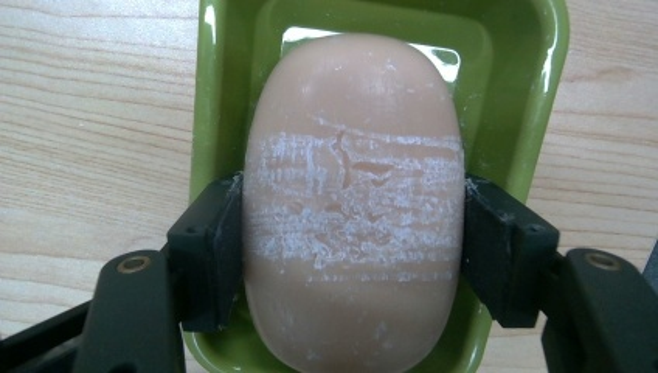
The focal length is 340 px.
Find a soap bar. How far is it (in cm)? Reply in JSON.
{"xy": [353, 195], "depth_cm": 7.0}
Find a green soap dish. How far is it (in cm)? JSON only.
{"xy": [492, 42], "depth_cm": 10.4}
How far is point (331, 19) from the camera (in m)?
0.10
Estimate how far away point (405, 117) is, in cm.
7.0
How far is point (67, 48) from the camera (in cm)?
11.5
